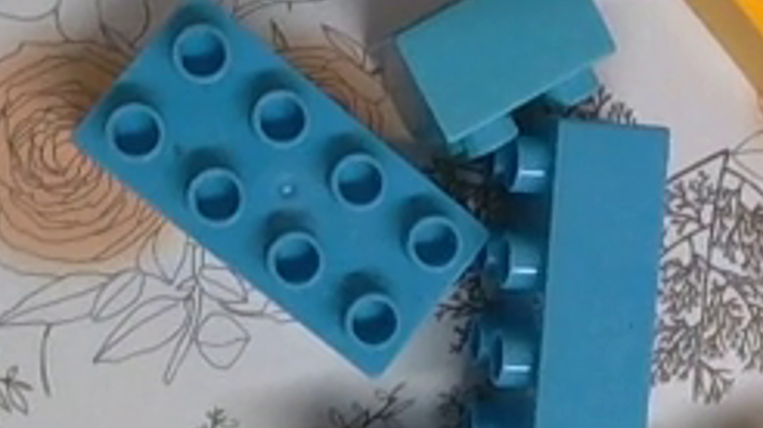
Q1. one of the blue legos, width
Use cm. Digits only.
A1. 3.1

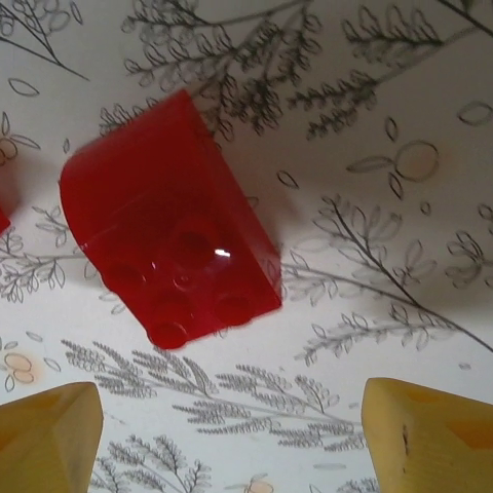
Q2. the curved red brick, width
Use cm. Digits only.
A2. 3.5

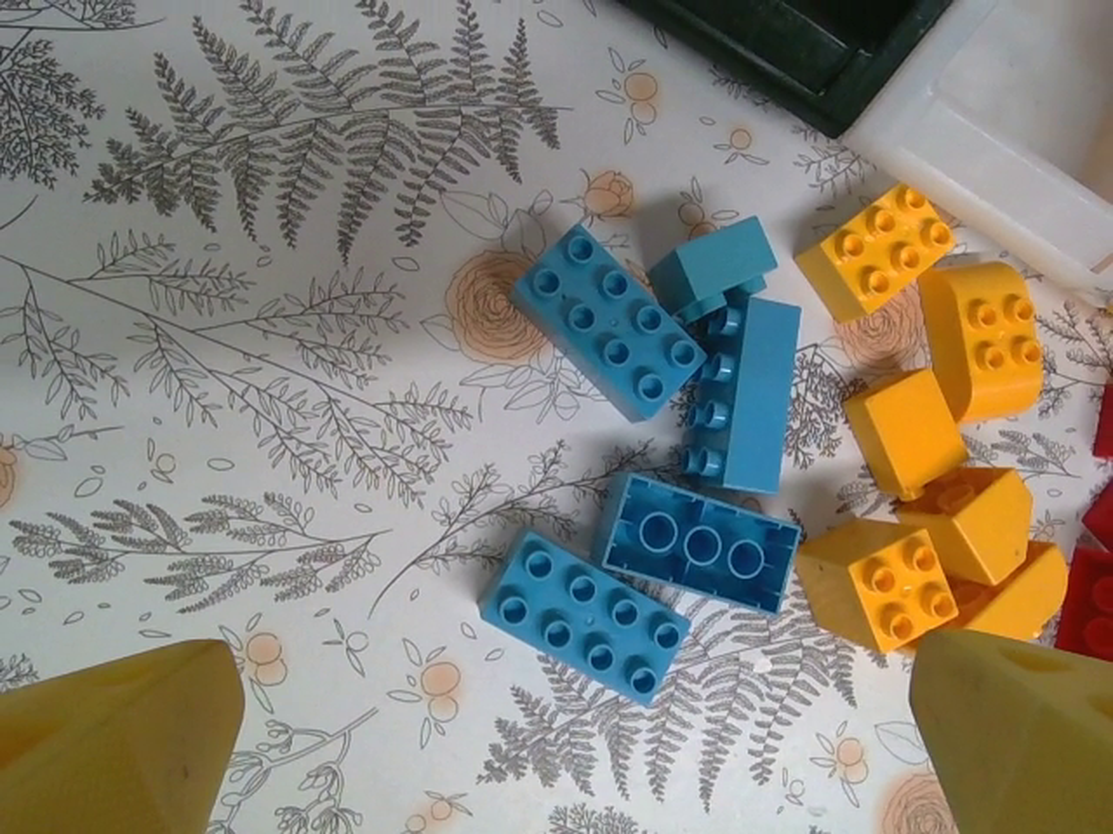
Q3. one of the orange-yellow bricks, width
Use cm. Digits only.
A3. 3.5

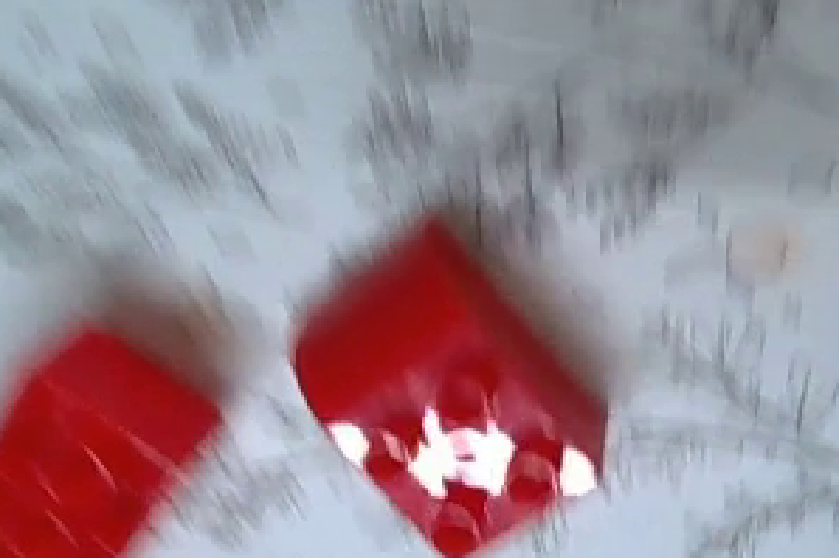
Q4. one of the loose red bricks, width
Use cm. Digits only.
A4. 3.6

